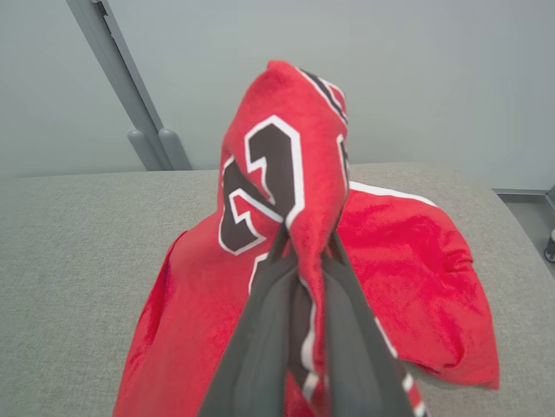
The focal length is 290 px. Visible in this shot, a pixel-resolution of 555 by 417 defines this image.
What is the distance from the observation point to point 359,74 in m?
0.522

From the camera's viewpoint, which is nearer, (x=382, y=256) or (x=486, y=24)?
(x=382, y=256)

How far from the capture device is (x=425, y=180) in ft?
1.155

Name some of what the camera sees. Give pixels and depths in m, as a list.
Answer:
- garment (289, 174): 0.083 m

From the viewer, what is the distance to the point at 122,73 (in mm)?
576

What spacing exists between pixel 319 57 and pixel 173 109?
0.321 m

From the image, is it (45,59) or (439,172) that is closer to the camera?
(439,172)

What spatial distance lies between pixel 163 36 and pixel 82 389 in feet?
1.723

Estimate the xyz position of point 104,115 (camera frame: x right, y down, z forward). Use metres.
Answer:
(-0.371, -0.200, 0.646)

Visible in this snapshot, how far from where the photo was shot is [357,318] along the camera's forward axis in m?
0.061

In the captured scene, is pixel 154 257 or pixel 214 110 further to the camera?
pixel 214 110

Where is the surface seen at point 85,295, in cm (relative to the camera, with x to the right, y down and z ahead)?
(-16.8, 7.7, 26.6)

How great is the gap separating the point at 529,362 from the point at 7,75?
90.8cm

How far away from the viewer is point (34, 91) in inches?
24.12

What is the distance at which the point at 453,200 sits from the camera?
0.319 meters

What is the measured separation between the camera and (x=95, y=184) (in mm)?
382

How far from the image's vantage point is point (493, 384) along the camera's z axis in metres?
0.182

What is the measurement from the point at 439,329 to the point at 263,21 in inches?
20.15
